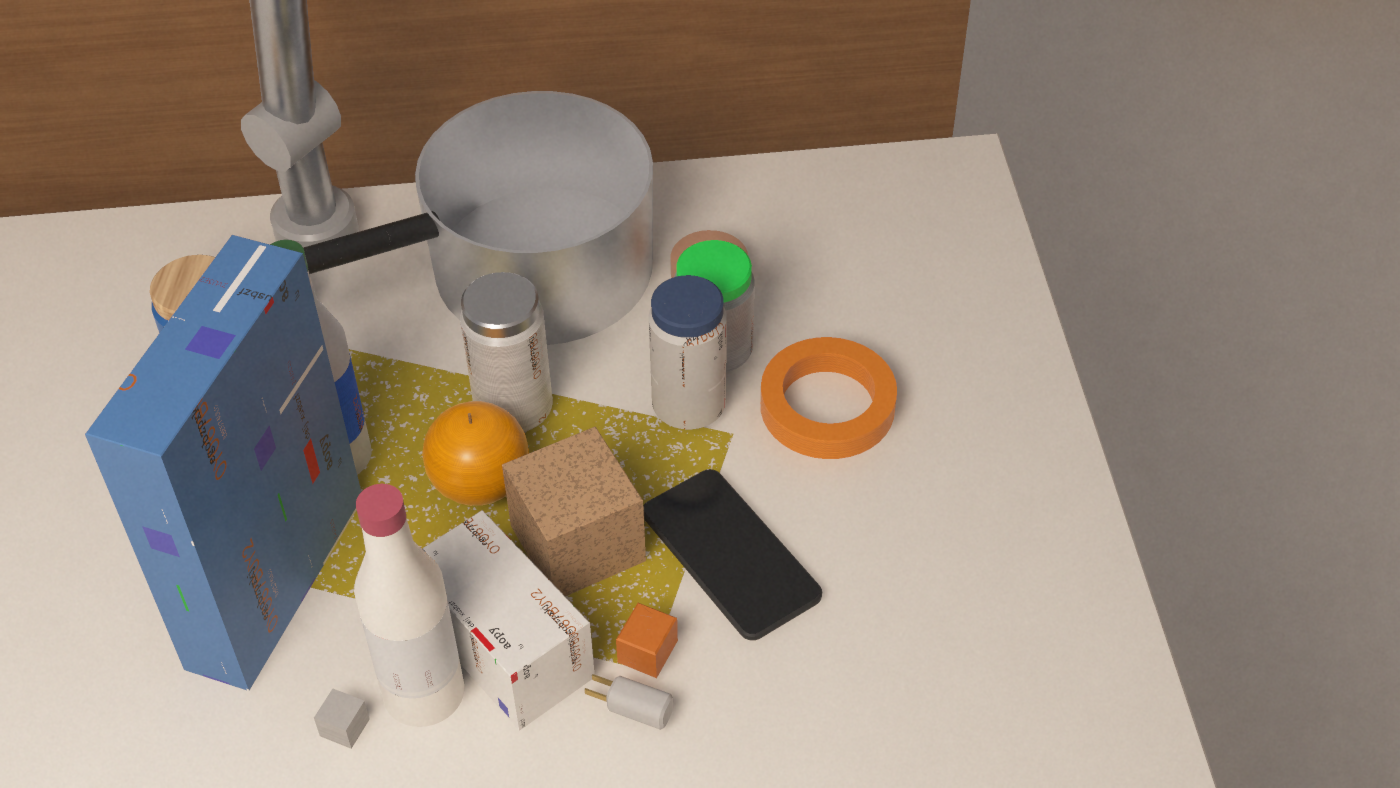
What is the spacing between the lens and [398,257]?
5.312ft

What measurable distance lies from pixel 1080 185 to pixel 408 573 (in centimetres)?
203.4

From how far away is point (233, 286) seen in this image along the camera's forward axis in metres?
1.210

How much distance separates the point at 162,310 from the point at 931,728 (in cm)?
68.9

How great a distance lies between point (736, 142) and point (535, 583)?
0.768 metres

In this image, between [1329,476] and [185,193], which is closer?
[185,193]

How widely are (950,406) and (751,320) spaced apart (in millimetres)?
180

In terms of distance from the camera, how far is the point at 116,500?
1.180m

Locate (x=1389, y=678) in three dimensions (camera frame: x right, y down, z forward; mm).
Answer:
(908, 375, 2383)

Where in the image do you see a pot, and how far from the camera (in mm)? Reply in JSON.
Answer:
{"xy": [530, 201], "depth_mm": 1659}

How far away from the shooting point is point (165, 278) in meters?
1.471

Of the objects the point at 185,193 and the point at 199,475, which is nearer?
the point at 199,475

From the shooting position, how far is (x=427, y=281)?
1.600 m

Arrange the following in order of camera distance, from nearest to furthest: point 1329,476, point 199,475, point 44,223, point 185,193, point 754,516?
point 199,475, point 754,516, point 44,223, point 185,193, point 1329,476

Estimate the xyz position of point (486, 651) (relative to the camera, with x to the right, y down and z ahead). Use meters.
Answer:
(-0.149, 0.180, 1.267)

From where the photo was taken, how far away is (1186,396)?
106.22 inches

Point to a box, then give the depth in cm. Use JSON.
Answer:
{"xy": [575, 511], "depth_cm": 133.6}

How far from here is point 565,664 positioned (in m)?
1.293

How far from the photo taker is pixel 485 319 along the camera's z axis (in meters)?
1.389
